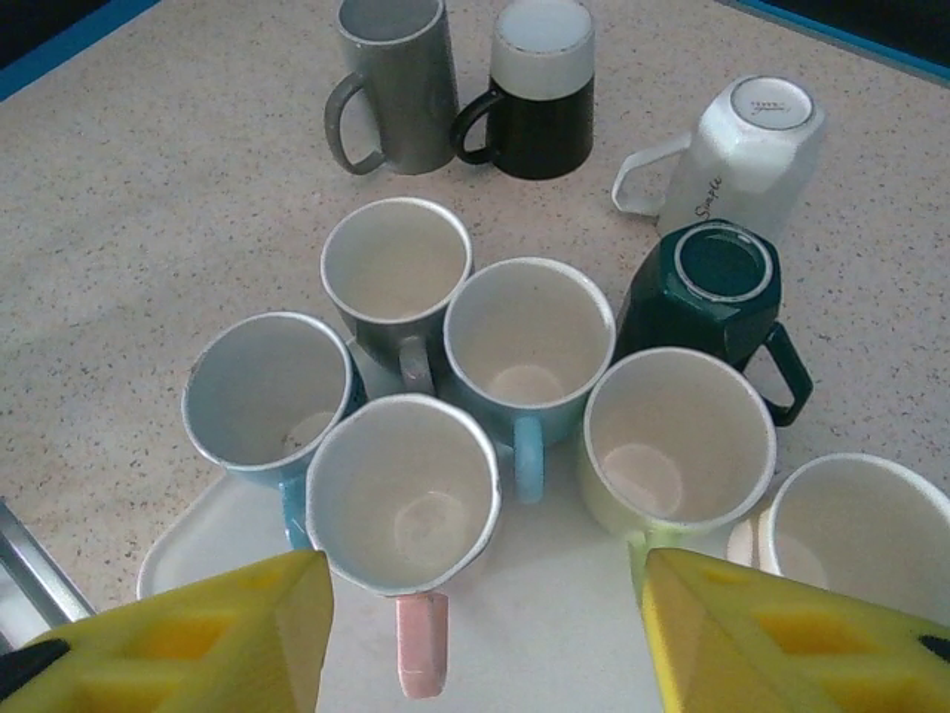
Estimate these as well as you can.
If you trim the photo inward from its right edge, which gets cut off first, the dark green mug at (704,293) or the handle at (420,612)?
the dark green mug
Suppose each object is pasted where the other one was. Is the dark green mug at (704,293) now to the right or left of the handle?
left
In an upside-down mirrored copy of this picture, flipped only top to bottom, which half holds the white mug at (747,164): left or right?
right
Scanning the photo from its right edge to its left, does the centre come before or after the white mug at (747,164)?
after
